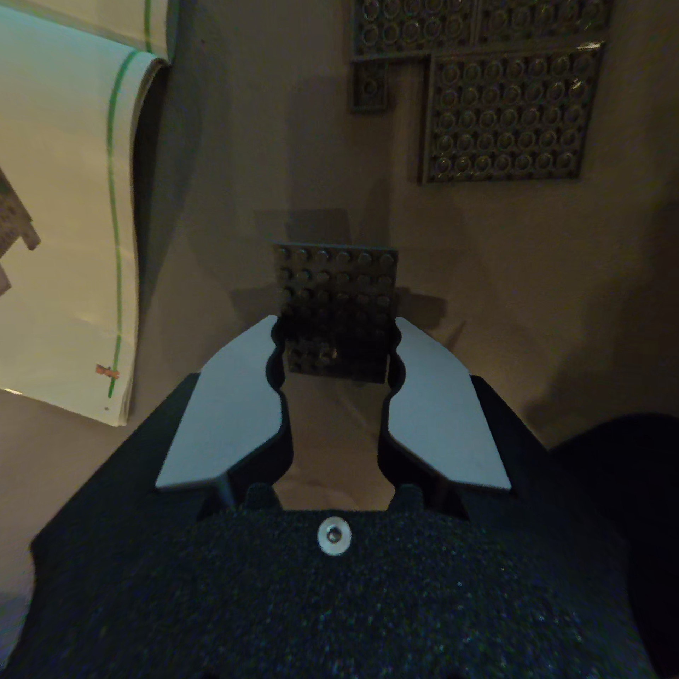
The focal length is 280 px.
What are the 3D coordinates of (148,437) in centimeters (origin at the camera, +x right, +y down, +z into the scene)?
(-4.7, 2.4, 7.0)

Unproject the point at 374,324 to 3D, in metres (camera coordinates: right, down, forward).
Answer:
(0.015, -0.006, 0.122)

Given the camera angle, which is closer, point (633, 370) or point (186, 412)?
point (186, 412)

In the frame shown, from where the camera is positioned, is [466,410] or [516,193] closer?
[466,410]

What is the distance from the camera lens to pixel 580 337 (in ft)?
0.491

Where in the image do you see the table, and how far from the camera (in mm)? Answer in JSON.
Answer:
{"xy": [477, 275], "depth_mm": 145}

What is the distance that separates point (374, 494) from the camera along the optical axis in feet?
0.595

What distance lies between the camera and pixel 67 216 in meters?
0.134

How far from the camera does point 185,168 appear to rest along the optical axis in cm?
13.8

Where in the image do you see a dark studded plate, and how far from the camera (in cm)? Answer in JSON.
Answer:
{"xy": [336, 294], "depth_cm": 11.8}

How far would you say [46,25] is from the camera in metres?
0.117

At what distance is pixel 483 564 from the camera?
46mm

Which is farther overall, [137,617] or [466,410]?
[466,410]

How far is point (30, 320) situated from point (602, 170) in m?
0.301

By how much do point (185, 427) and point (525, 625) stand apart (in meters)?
0.075

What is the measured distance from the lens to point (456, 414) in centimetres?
7.8

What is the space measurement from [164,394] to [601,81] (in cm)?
26.3

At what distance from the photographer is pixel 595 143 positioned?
0.127 m

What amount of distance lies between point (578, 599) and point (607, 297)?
0.152 meters
